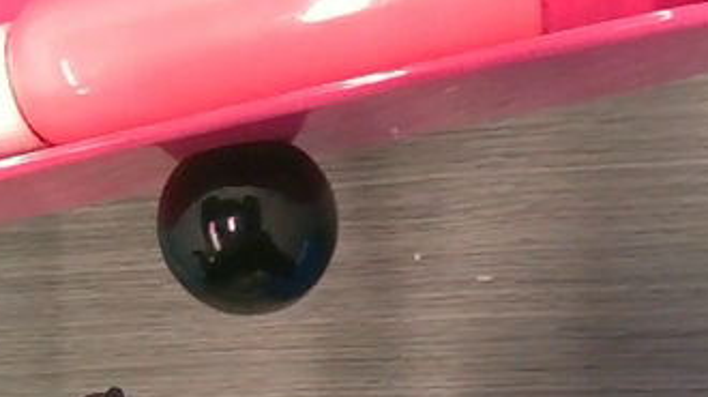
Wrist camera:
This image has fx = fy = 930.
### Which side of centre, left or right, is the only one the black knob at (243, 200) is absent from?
right

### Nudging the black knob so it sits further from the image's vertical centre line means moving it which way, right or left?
left

